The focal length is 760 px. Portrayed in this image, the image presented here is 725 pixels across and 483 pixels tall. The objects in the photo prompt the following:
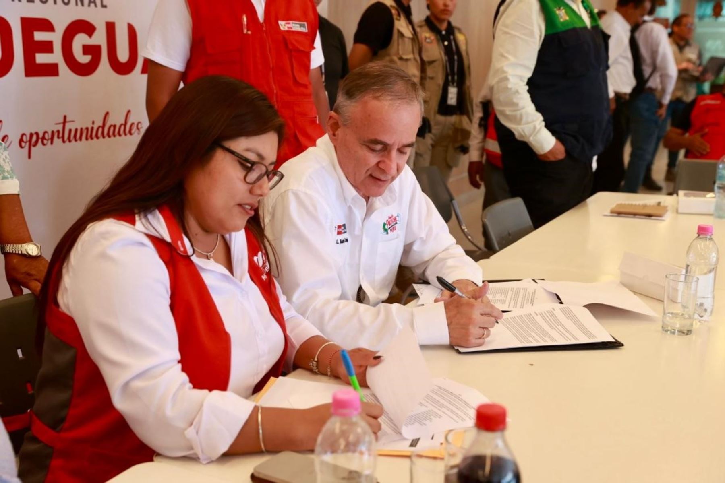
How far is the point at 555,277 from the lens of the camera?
7.48ft

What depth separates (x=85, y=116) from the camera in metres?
3.01

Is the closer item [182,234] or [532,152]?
[182,234]

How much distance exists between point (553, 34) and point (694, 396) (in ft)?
7.26

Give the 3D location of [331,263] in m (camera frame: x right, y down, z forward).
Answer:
(-0.08, 0.06, 1.92)

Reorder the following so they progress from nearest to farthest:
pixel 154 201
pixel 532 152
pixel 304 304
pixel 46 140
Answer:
pixel 154 201 → pixel 304 304 → pixel 46 140 → pixel 532 152

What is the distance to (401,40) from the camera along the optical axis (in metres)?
4.58

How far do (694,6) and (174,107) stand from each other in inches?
510

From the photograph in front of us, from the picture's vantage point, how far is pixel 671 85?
6.39 meters

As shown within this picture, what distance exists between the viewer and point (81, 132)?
3.01 meters

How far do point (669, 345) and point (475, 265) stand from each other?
63 centimetres

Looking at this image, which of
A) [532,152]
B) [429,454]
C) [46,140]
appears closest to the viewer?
[429,454]

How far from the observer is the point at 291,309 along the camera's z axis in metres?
1.79

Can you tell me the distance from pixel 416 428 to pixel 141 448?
53 centimetres

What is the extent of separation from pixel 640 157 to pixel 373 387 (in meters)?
5.67

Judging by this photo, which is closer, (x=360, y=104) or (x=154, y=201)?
(x=154, y=201)

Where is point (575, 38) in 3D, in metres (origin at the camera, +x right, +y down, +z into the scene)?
(0.94, -0.90, 3.34)

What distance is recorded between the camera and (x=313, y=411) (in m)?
1.25

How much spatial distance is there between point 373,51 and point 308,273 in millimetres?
2908

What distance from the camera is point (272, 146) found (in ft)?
4.84

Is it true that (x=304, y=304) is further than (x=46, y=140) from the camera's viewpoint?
No

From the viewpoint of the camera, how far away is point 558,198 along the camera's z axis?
353 centimetres

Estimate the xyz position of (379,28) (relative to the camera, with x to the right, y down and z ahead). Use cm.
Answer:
(10, -126, 447)
